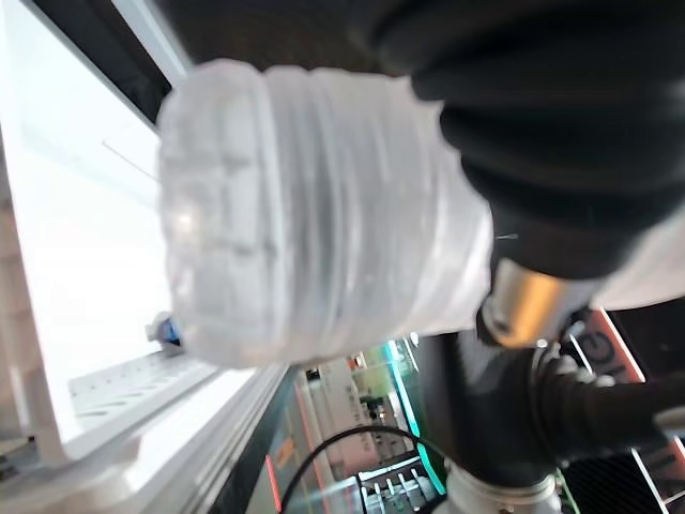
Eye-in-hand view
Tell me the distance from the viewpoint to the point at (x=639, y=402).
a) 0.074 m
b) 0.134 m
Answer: b
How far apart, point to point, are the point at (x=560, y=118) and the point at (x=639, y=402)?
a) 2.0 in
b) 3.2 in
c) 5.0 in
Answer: c
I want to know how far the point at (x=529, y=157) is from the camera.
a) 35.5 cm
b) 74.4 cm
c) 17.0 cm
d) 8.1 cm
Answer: d
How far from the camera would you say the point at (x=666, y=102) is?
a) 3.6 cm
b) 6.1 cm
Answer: b
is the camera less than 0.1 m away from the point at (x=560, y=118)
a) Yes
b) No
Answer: a
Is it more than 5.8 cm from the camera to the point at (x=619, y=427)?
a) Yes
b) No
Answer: a
